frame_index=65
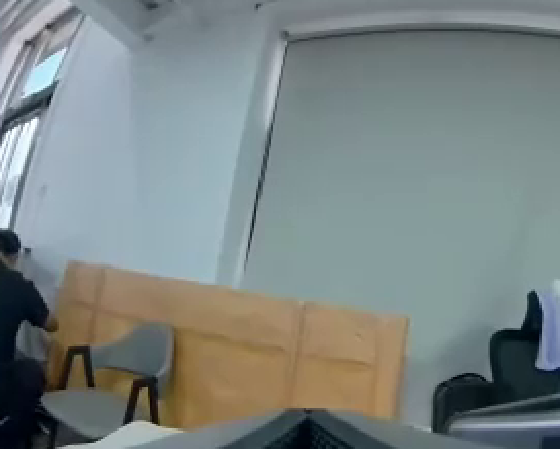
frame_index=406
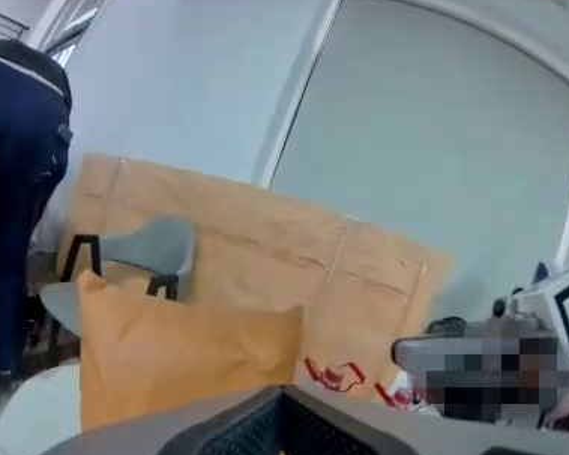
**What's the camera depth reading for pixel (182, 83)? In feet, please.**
3.7 feet from the camera.

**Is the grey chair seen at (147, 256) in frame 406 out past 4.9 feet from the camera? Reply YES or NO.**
NO

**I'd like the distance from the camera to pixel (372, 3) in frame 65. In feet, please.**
About 5.0 feet from the camera.

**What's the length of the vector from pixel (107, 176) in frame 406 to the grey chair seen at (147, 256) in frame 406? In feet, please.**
Approximately 2.0 feet.

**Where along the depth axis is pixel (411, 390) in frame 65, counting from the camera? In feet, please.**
Close to 3.8 feet.

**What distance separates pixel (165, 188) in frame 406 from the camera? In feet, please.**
About 3.3 feet from the camera.

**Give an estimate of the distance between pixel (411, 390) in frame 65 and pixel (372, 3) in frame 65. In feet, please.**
approx 6.6 feet

